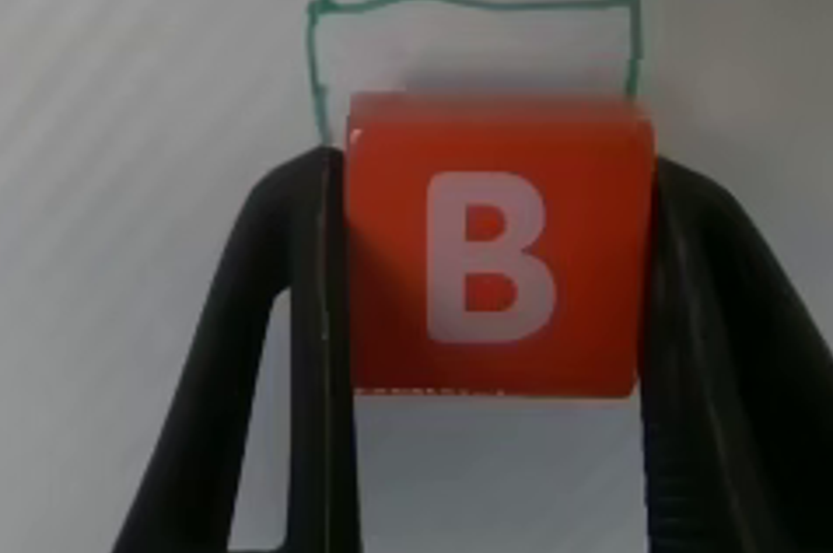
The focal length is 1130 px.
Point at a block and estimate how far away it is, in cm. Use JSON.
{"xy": [495, 183], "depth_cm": 11.0}
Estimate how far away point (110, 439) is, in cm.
15.5
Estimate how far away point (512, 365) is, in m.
0.116
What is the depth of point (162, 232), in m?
0.144
